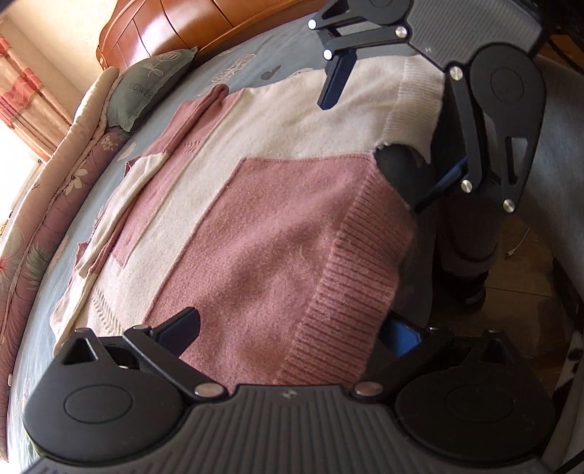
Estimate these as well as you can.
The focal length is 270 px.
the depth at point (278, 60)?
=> 14.8 inches
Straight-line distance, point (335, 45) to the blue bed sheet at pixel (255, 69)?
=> 13.3 inches
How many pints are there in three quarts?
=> Six pints
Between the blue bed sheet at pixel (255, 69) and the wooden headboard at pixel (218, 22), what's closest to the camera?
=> the blue bed sheet
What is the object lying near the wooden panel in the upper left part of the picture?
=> It is a small pillow or cushion.
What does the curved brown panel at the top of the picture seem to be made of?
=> It seems to be made of wood.
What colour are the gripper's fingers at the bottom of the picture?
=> They are black or dark grey.
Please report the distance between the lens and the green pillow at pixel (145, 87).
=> 29.5 inches
